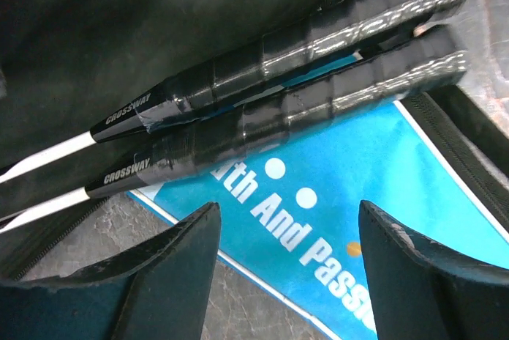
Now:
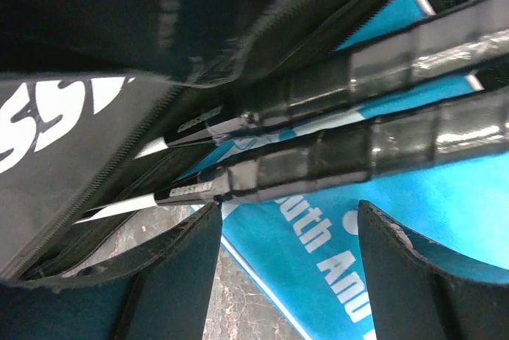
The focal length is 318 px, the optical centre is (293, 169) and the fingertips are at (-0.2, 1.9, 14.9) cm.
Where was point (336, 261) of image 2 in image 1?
[265, 204]
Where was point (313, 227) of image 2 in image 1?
[241, 180]
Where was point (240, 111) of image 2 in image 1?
[168, 95]
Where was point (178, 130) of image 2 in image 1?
[107, 122]
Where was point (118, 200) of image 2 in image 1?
[38, 203]
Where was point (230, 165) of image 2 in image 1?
[166, 142]
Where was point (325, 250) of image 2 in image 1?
[255, 197]
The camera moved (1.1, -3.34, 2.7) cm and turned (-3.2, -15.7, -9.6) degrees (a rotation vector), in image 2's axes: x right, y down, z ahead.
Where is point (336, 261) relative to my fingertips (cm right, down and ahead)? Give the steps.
Same point in image 1: (265, 204)
Lens distortion: small
Corrected for the turn = (265, 204) rotated by (3.2, 15.7, 9.6) degrees = (348, 189)
Parallax in y = 189 - 261 = -72 px
Pixels from centre = 189 - 169 = 20 px
Depth = (focal length * move down - pixels from centre * move ahead) / parallax = (318 * (-3.34) - 20 * 2.7) / (-72) = (-1062.12 - 54) / (-72) = -1116.12 / (-72) = 15.5 cm
Right of the camera = (x - centre x) * depth / focal length = (336 - 293) * 15.5 / 318 = 2.1 cm
Down from the camera = (y - centre y) * depth / focal length = (261 - 169) * 15.5 / 318 = 4.5 cm
From the fingertips = (right, down, depth) - fingertips = (2.1, 4.5, 15.5) - (-0.2, 1.9, 14.9) = (2.3, 2.6, 0.6) cm
Would closing now pinch that exact spot? no
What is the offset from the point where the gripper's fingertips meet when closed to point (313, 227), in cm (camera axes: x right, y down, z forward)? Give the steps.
Same point in image 1: (241, 180)
Lens distortion: small
Corrected for the turn = (241, 180) rotated by (3.2, 15.7, 9.6) degrees = (329, 161)
Parallax in y = 161 - 227 = -66 px
Pixels from centre = 161 - 169 = -8 px
Depth = (focal length * move down - pixels from centre * move ahead) / parallax = (318 * (-3.34) - (-8) * 2.7) / (-66) = (-1062.12 - (-21.6)) / (-66) = -1040.52 / (-66) = 15.8 cm
Right of the camera = (x - centre x) * depth / focal length = (313 - 293) * 15.8 / 318 = 1.0 cm
Down from the camera = (y - centre y) * depth / focal length = (227 - 169) * 15.8 / 318 = 2.9 cm
From the fingertips = (right, down, depth) - fingertips = (1.0, 2.9, 15.8) - (-0.2, 1.9, 14.9) = (1.2, 1.0, 0.9) cm
Would closing now pinch that exact spot? maybe
